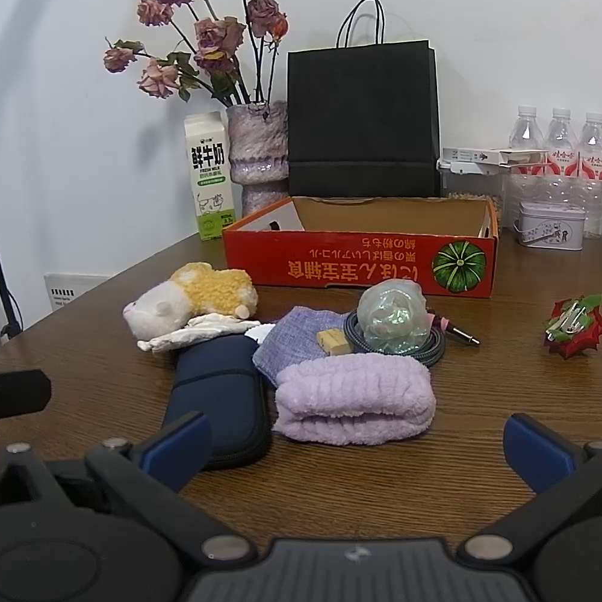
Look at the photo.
Suppose something hits the small yellow block at (329,339) on the side next to the navy pouch. Does the small yellow block at (329,339) move left or right in the image? right
Cropping away the half of the image without the yellow-white plush toy, which half would be kept, right or left? left
If I drag the small yellow block at (329,339) straight toward the yellow-white plush toy, which way does it move in the image, left or right? left
